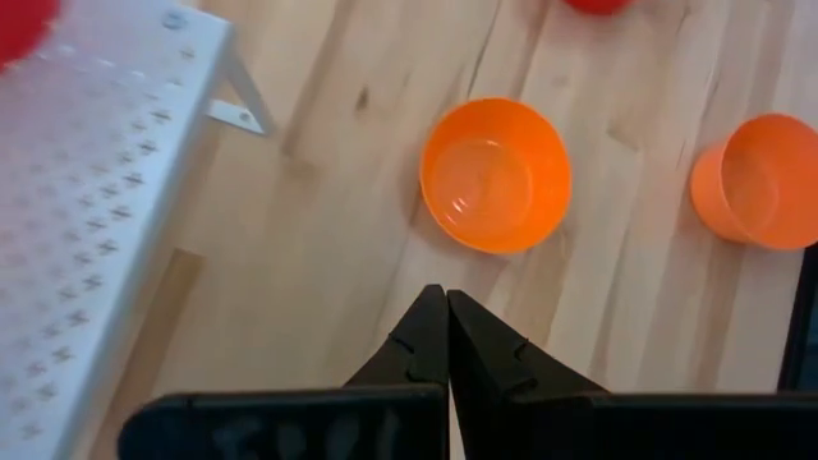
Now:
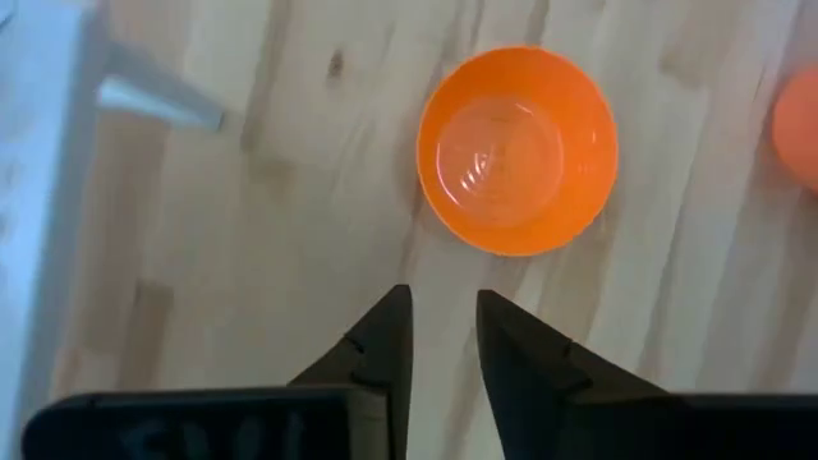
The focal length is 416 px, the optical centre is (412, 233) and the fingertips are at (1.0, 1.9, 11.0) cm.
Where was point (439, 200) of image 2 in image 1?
[436, 208]
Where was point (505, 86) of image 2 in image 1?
[490, 127]
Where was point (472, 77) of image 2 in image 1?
[466, 117]
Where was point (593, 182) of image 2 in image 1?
[553, 204]
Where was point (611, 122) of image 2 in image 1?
[567, 159]
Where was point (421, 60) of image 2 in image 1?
[427, 104]
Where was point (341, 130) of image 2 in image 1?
[361, 148]
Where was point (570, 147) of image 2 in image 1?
[536, 180]
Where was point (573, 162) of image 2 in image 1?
[538, 191]
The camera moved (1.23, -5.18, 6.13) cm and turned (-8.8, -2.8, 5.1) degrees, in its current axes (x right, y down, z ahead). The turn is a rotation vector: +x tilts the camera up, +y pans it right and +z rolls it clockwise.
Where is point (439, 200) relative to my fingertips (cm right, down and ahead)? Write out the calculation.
Same point in image 1: (436, 208)
Lens distortion: small
Without the rotation = (436, 208) rotated by (8.8, 2.8, -5.1) degrees = (452, 140)
Shift in y = 140 − 200 = -60 px
Pixels from centre = 140 − 233 = -93 px
Depth = (focal length × move down − pixels from centre × move ahead) / shift = (416 × (-5.18) − (-93) × 6.13) / (-60) = (-2154.88 − (-570.09)) / (-60) = -1584.79 / (-60) = 26.4 cm
Right of the camera = (x − centre x) × depth / focal length = (439 − 412) × 26.4 / 416 = 1.7 cm
Down from the camera = (y − centre y) × depth / focal length = (200 − 233) × 26.4 / 416 = -2.1 cm
Offset = (right, down, depth) − fingertips = (1.7, -2.1, 26.4) − (1.0, 1.9, 11.0) = (0.7, -4.0, 15.4) cm
Would the fingertips close on that exact spot? no
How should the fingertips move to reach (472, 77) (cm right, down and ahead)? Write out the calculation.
Same point in image 1: (466, 117)
Lens distortion: small
Without the rotation = (466, 117) rotated by (8.8, 2.8, -5.1) degrees = (476, 38)
Shift in y = 38 − 77 = -39 px
Pixels from centre = 38 − 233 = -195 px
Depth = (focal length × move down − pixels from centre × move ahead) / shift = (416 × (-5.18) − (-195) × 6.13) / (-39) = (-2154.88 − (-1195.35)) / (-39) = -959.53 / (-39) = 24.6 cm
Right of the camera = (x − centre x) × depth / focal length = (472 − 412) × 24.6 / 416 = 3.5 cm
Down from the camera = (y − centre y) × depth / focal length = (77 − 233) × 24.6 / 416 = -9.2 cm
Offset = (right, down, depth) − fingertips = (3.5, -9.2, 24.6) − (1.0, 1.9, 11.0) = (2.5, -11.1, 13.6) cm
Would the fingertips close on that exact spot? no
